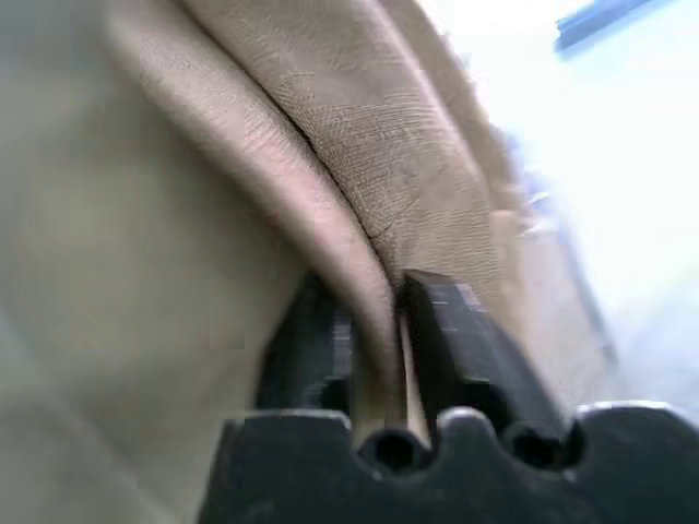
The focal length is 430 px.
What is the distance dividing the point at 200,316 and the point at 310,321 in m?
0.026

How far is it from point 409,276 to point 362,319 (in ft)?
0.060

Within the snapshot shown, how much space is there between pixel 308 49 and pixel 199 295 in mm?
60

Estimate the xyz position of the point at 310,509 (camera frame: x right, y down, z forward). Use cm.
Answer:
(-0.4, 2.8, 4.8)

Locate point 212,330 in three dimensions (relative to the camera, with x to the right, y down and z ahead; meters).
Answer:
(-0.026, 0.014, 0.087)

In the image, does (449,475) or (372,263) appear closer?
(449,475)

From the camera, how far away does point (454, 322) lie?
0.074 meters

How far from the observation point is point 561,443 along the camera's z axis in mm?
60

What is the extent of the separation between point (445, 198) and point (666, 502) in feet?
0.257

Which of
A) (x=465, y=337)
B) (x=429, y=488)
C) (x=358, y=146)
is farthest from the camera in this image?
(x=358, y=146)

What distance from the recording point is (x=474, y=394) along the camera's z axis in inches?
2.67

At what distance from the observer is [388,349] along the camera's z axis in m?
0.090

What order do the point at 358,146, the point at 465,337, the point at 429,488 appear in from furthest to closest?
the point at 358,146 → the point at 465,337 → the point at 429,488

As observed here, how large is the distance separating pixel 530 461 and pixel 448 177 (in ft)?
0.237

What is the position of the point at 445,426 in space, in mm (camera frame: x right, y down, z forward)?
(15, 24, 61)

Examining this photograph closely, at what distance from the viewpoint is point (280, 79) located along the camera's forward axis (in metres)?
0.095

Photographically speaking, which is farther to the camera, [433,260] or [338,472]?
[433,260]

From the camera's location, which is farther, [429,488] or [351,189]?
[351,189]

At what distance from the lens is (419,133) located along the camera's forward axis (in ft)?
0.355

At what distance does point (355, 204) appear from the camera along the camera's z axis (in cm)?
9.7

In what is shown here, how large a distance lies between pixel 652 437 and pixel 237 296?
0.234ft

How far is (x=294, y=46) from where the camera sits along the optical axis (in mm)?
97

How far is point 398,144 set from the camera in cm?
10.4
